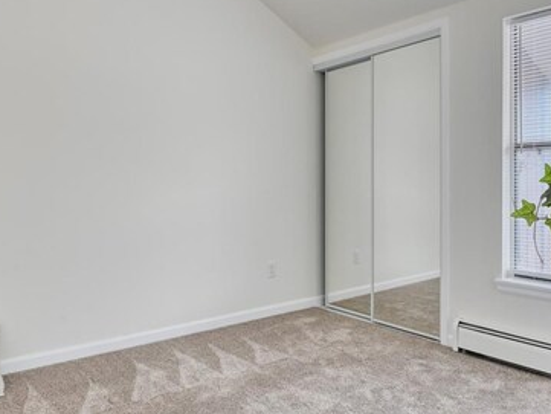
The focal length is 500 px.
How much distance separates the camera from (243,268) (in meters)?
3.88

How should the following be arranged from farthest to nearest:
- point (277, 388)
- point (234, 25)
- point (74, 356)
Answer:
point (234, 25), point (74, 356), point (277, 388)

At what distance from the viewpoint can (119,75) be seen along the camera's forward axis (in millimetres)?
3231

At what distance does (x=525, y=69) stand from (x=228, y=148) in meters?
2.08

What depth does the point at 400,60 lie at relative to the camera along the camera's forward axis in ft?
11.7

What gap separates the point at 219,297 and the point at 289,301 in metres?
0.68

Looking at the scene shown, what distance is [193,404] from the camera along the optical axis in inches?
98.9

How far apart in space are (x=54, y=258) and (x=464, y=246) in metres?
2.54

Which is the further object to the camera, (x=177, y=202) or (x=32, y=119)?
(x=177, y=202)

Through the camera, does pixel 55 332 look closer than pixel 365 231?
Yes

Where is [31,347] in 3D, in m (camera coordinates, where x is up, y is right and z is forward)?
(-0.82, -1.43, 3.02)

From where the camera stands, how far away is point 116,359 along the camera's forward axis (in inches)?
123

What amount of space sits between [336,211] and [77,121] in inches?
84.3

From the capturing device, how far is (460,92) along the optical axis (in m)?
3.09

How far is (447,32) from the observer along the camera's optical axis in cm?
312

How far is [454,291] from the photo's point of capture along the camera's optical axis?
3.21 m

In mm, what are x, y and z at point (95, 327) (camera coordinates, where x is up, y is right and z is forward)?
(-756, -1134, 3229)

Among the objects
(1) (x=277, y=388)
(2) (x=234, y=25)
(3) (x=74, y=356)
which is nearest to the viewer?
(1) (x=277, y=388)

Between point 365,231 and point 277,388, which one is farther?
point 365,231

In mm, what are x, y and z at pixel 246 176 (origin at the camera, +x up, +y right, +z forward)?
(242, -222, 3858)

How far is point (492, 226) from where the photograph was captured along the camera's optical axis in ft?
9.73

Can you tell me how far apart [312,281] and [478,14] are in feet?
8.06

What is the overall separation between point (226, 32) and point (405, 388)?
8.90ft
